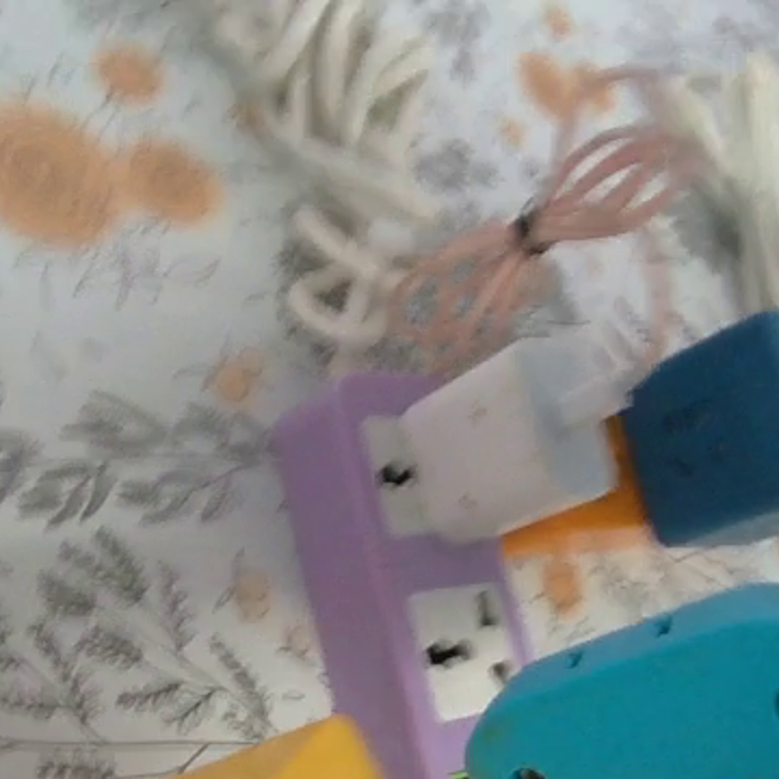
<question>which way does the blue cube near (767, 444) move in the image to get to the purple power strip, up or down?</question>
<answer>Down.</answer>
<question>What should the robot do to move the purple power strip near (371, 568) to where the plug near (505, 431) is? Give the distances along the camera's left/right, up/down and forward/back.</question>
<answer>3.3cm right, then 3.4cm up, then 1.0cm back.</answer>
<question>Going by the image alone, is the plug on the right or the left of the blue cube near (767, 444)?</question>
<answer>Left.</answer>
<question>Considering the gripper fingers open to 2cm, is the plug too wide to fit between them? Write 1 for yes and 0 for no.</question>
<answer>1</answer>
